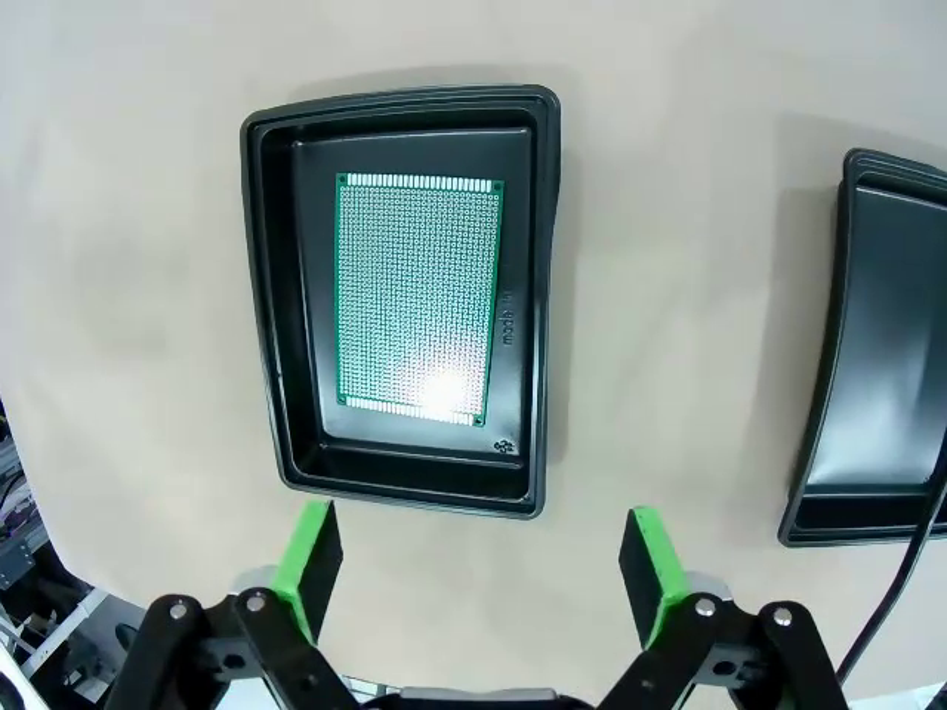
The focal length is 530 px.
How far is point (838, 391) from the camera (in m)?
0.223
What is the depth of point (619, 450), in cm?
25.8
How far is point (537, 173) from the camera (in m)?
0.194
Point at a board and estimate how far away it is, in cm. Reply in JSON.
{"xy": [416, 283], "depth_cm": 24.7}
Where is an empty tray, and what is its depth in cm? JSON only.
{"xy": [887, 372], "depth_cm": 21.4}
